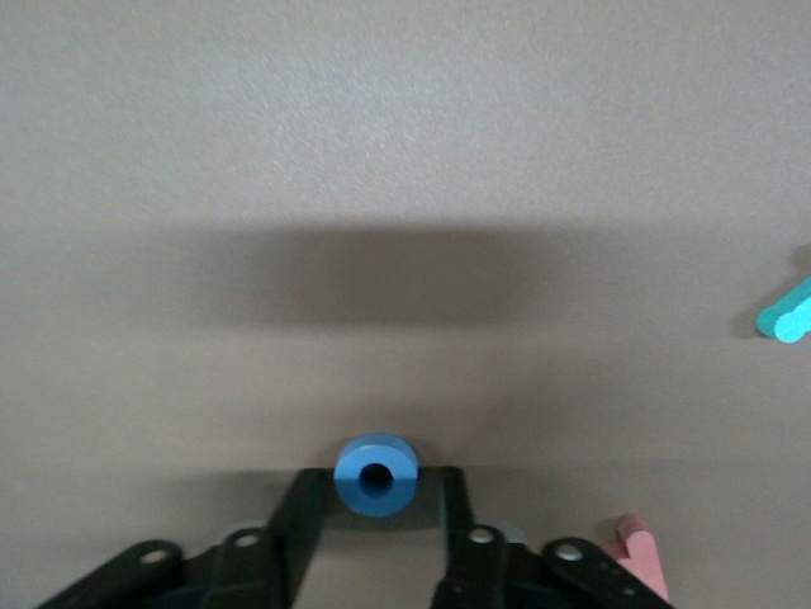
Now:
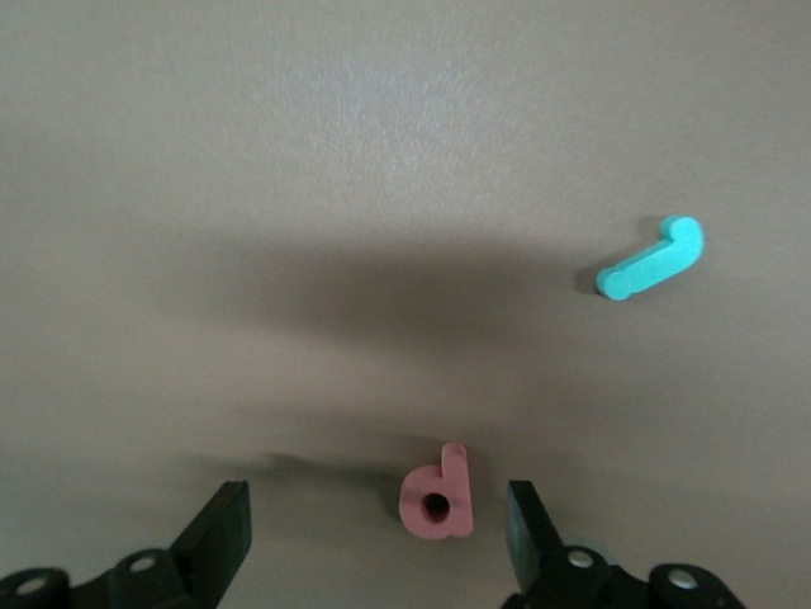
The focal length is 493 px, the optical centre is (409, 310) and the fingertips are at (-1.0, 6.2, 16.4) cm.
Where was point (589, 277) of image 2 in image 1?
[748, 321]
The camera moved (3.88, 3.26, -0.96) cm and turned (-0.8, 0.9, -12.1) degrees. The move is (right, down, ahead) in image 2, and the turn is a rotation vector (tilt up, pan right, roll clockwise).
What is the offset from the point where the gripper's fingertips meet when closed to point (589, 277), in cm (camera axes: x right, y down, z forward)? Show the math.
In image 1: (748, 321)
Lens distortion: small
Without the rotation = (748, 321) rotated by (0.8, -0.9, 12.1) degrees = (727, 383)
Shift in x = 727 - 589 = 138 px
Pixels from centre = 727 - 409 = 318 px
Depth = (focal length * move right - pixels from centre * move ahead) / shift = (493 * 3.88 - 318 * (-0.96)) / 138 = (1912.84 - (-305.28)) / 138 = 2218.12 / 138 = 16.1 cm
Right of the camera = (x - centre x) * depth / focal length = (589 - 409) * 16.1 / 493 = 5.9 cm
Down from the camera = (y - centre y) * depth / focal length = (277 - 310) * 16.1 / 493 = -1.1 cm
From the fingertips = (right, down, depth) - fingertips = (5.9, -1.1, 16.1) - (-1.0, 6.2, 16.4) = (6.9, -7.3, -0.3) cm
Would the fingertips close on that exact spot? no
